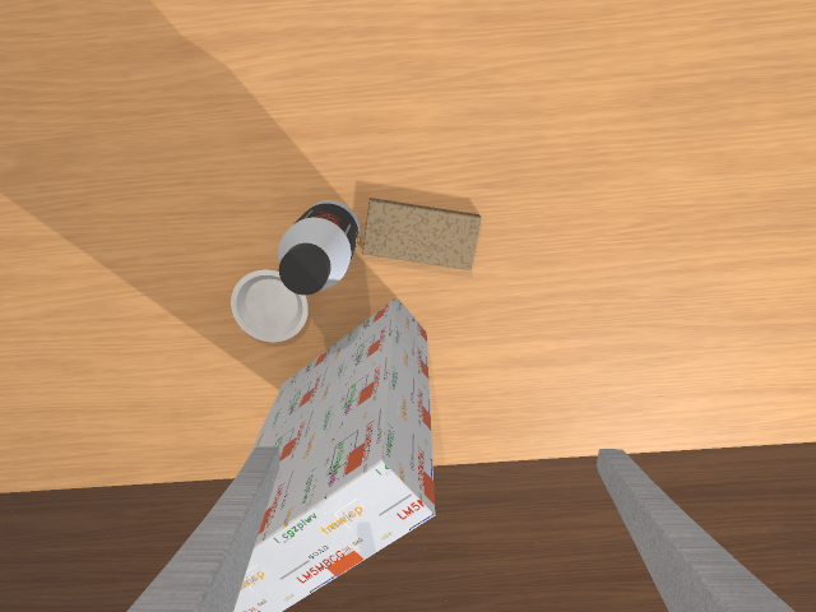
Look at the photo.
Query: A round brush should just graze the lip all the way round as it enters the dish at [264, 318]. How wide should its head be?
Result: approx. 5.5 centimetres
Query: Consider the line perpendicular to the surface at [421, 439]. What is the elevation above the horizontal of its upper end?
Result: approx. 0 deg
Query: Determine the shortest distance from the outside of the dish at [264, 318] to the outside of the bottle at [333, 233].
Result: approx. 2.6 centimetres
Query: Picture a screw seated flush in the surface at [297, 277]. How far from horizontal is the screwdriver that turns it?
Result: approx. 90 deg
